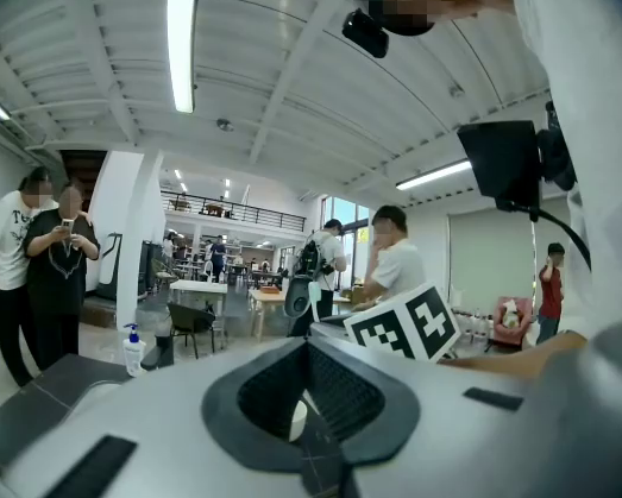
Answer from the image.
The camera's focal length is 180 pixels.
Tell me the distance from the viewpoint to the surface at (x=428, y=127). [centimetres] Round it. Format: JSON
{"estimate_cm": 152}

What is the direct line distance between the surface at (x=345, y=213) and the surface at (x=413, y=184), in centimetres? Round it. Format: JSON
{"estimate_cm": 247}

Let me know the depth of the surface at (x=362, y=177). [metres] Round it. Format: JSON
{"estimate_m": 2.80}

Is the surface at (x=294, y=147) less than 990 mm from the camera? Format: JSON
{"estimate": false}

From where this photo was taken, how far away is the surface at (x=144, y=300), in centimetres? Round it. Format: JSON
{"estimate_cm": 200}

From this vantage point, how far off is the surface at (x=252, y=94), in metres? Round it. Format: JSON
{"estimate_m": 1.35}

